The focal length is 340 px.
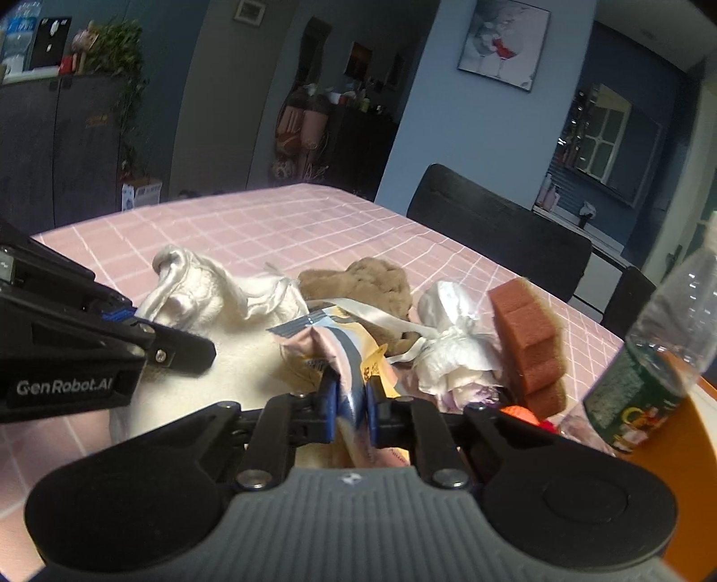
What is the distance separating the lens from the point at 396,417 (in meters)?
0.10

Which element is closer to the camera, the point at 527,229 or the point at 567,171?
the point at 527,229

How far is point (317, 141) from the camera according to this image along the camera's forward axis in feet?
9.13

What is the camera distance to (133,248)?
29.9 centimetres

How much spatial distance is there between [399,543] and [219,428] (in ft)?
0.19

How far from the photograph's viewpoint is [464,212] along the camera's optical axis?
66.2cm

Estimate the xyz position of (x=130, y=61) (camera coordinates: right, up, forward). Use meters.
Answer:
(-1.070, 1.152, 1.006)

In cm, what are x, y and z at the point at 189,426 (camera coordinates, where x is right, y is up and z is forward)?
(-4.6, -3.4, 8.1)

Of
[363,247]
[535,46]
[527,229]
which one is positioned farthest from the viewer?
[535,46]

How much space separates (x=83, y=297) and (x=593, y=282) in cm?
212.0

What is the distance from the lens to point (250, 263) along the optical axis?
33.7 cm

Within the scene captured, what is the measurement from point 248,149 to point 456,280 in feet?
8.42

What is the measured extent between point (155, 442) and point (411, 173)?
207.5 cm

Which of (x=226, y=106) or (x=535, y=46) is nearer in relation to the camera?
(x=535, y=46)

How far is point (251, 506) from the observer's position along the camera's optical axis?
0.171ft

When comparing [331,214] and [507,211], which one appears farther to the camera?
[507,211]

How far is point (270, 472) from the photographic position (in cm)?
6.3

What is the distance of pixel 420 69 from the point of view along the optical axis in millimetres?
1650

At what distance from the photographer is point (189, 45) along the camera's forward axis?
1462mm

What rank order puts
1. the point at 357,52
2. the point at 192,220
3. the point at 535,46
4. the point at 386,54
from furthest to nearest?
1. the point at 386,54
2. the point at 357,52
3. the point at 535,46
4. the point at 192,220

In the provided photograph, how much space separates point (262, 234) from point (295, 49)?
270.5 cm

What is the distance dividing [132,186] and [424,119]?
167.4 cm

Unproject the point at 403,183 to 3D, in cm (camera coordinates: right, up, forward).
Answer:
(29.5, 74.1, 198.1)
